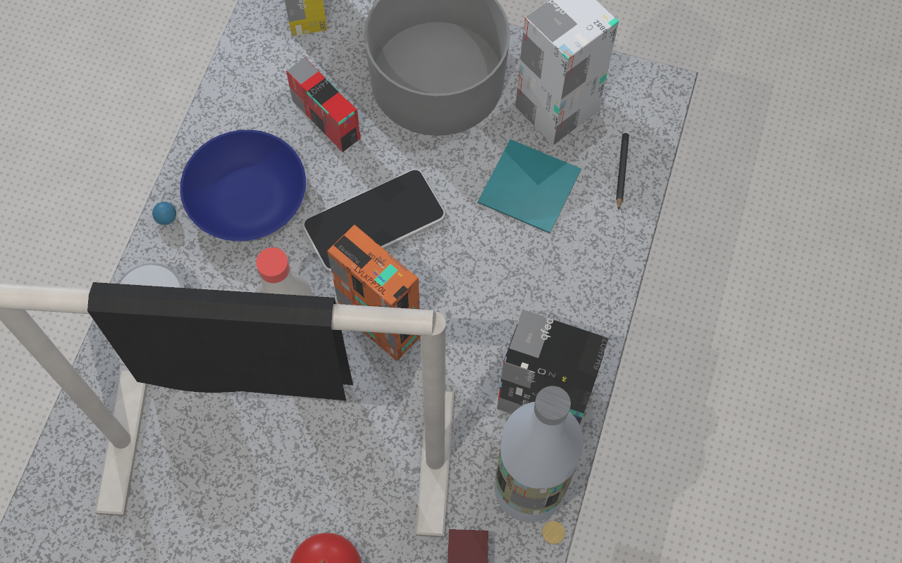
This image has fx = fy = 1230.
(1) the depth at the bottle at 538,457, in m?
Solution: ~1.12 m
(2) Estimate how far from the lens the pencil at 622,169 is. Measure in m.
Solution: ~1.47 m
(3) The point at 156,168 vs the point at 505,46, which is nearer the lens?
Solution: the point at 505,46
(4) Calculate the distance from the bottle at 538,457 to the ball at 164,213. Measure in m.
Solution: ~0.56 m
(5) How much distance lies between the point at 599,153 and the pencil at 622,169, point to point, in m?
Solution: ~0.04 m
